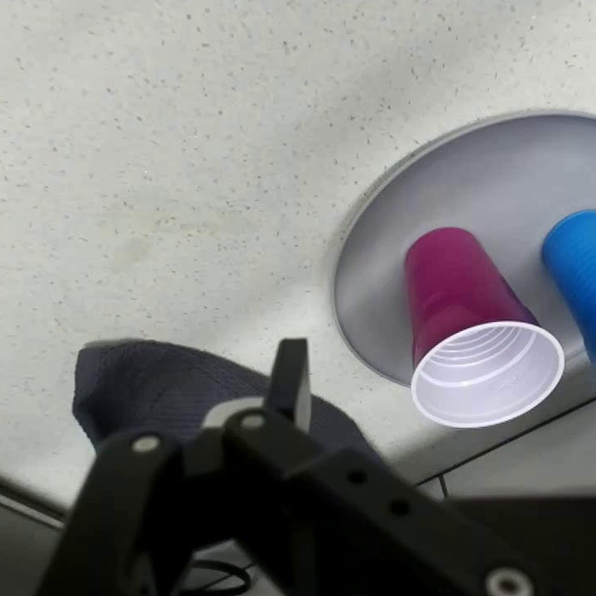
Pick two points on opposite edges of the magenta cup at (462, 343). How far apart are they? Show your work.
Actual size ≈ 12.3 cm
Edge pixels: (404, 270), (519, 414)
Apparent size = √((519 − 404)² + (414 − 270)²) = 184 px
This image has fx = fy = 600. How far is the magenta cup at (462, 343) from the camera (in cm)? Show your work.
Distance = focal length × actual size ÷ apparent size = 600 × 12.3 ÷ 184 = 40.1 cm
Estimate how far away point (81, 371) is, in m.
0.43
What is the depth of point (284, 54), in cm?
33.5
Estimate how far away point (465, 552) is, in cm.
7.4
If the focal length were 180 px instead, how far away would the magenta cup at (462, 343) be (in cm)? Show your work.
Distance = focal length × actual size ÷ apparent size = 180 × 12.3 ÷ 184 = 12.0 cm
